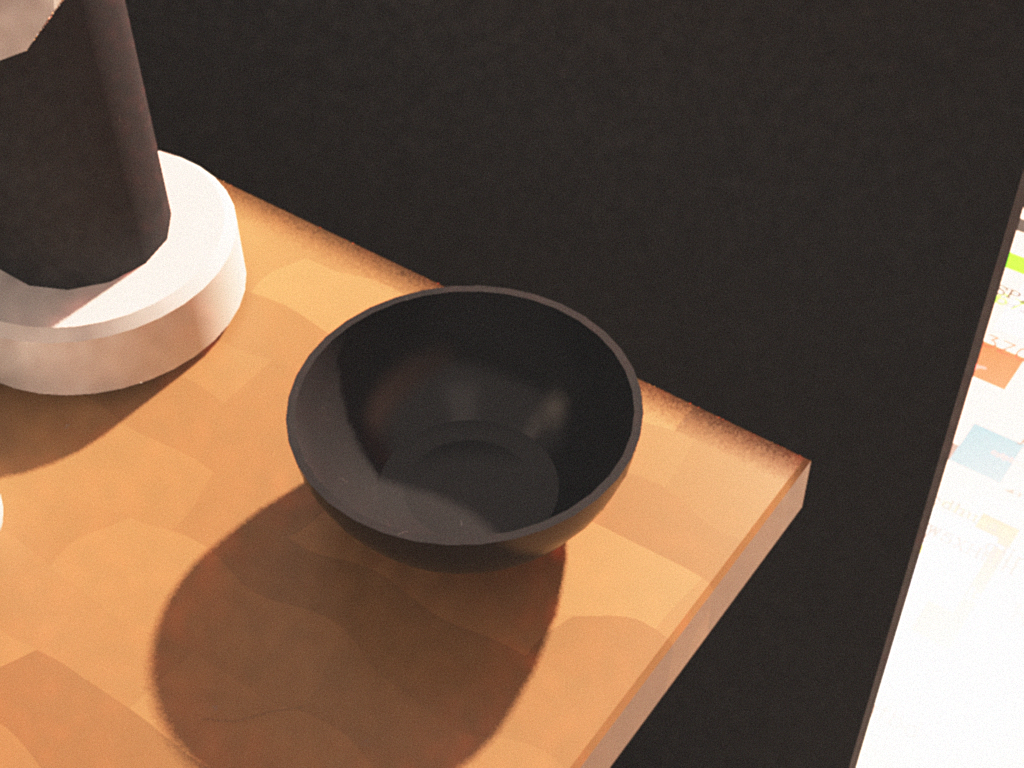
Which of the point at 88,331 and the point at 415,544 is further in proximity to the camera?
the point at 88,331

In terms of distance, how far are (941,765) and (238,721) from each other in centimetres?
79.5

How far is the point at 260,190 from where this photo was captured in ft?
3.034

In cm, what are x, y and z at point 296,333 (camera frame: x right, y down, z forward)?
(-8.5, -2.0, 58.9)

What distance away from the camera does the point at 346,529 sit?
1.564ft

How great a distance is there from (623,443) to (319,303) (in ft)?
0.527

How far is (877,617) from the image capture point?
81.9 cm

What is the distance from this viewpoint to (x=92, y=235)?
542mm

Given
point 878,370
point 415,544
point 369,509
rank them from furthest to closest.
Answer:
point 878,370, point 369,509, point 415,544

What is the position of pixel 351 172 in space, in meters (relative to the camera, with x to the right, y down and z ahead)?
(-0.092, -0.121, 0.859)

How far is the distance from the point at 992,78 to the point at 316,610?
1.074 ft

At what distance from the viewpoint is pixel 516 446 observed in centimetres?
54.0

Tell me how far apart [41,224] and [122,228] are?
0.029 meters

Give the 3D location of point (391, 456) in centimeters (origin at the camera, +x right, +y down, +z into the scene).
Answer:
(-4.3, 2.6, 53.7)

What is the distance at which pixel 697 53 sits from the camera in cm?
65.8

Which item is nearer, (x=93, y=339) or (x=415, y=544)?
(x=415, y=544)

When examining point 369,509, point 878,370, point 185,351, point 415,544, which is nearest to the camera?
point 415,544

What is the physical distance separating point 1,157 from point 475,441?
0.630ft

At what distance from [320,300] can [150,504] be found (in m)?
0.118

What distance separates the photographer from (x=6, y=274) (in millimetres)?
563

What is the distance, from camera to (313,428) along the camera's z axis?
511mm

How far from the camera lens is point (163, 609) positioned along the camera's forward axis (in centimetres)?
49.7
